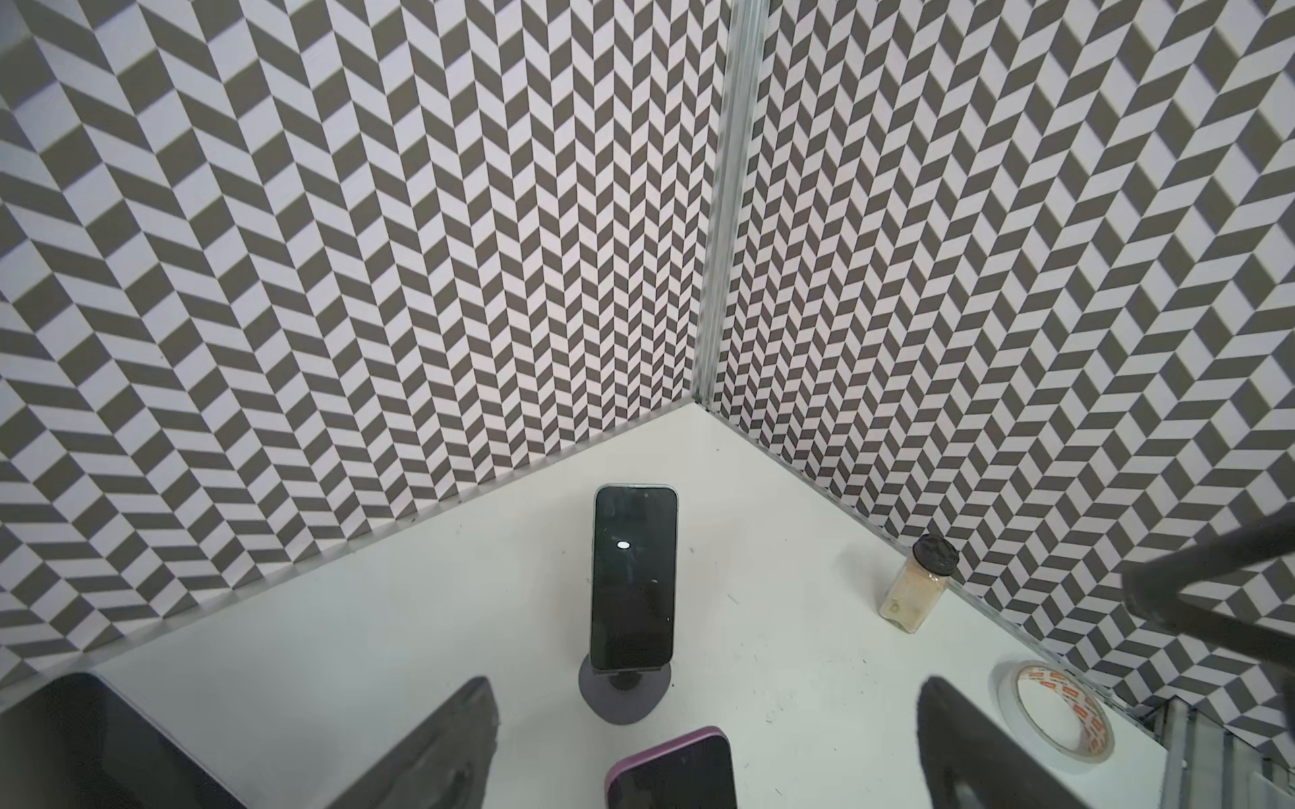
Operator: Would a gripper nudging the spice jar straight to the image's vertical midline push it left or right?
Robot: left
Operator: In the picture, if the spice jar slid a little to the right, would the sideways gap between the spice jar and the dark phone @ (636, 512) widen?
Robot: yes
Operator: Someone ordered these by distance from the lens, farthest first: the spice jar, then the pink-edged phone @ (680, 773). Is that correct or wrong?
Robot: correct
Operator: Viewed upside down, would the pink-edged phone @ (680, 773) look higher in the photo than the spice jar?
Robot: yes
Operator: First claim: the spice jar is closer to the camera than the pink-edged phone @ (680, 773). Second claim: the pink-edged phone @ (680, 773) is closer to the camera than the spice jar. Which should be rejected, the second claim or the first claim?
Robot: the first claim
